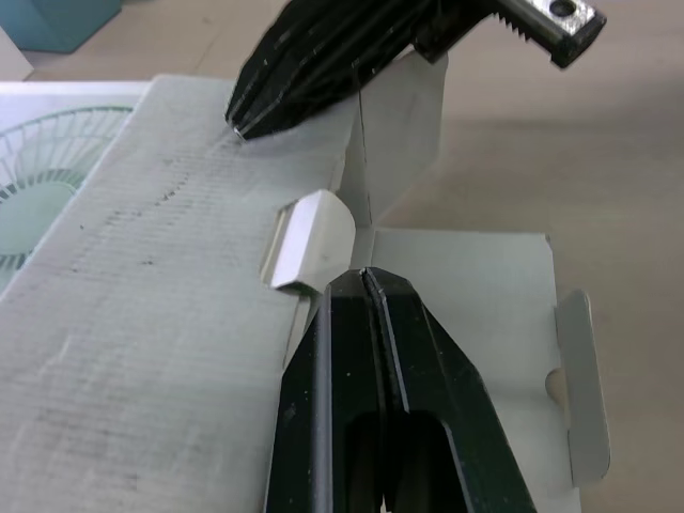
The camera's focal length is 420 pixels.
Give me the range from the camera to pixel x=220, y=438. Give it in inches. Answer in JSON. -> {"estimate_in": 3.2}
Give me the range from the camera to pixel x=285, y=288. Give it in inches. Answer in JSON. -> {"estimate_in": 4.1}
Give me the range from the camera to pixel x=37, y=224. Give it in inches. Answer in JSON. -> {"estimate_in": 5.0}
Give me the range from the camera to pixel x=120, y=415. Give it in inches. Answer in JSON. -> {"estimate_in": 3.4}
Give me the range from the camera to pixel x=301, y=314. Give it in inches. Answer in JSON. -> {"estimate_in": 3.8}
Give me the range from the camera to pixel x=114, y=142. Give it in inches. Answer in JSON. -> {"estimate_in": 5.6}
